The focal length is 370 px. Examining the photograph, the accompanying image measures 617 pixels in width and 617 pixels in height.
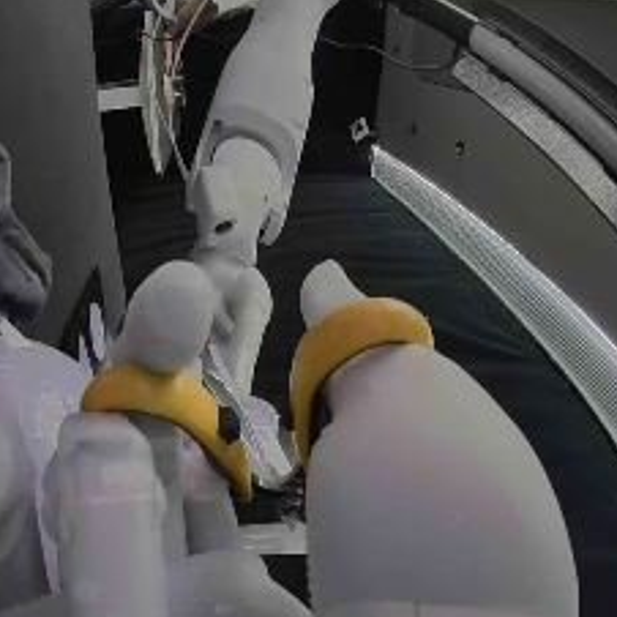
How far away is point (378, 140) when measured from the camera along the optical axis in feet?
9.848

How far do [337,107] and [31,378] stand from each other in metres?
3.073

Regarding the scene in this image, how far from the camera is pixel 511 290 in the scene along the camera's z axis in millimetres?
1739

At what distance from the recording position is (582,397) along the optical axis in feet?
4.348

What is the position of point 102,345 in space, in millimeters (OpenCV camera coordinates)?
(-368, 46, 590)

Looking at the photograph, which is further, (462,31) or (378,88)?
(378,88)

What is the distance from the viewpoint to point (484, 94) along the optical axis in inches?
21.88

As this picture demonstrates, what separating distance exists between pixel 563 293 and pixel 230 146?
160.7 cm

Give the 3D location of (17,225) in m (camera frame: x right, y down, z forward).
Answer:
(-0.284, -0.078, 0.291)

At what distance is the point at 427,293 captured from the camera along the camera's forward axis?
5.876 feet

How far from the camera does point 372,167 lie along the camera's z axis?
3.147m

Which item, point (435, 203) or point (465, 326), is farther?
point (435, 203)

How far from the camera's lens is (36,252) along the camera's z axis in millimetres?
308

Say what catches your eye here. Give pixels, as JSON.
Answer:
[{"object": "yellow rings", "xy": [312, 375]}]

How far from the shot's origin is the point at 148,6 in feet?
4.244

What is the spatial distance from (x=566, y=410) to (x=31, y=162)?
1704 mm

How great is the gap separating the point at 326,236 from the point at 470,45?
5.199 feet

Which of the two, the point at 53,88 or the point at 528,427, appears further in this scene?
the point at 528,427
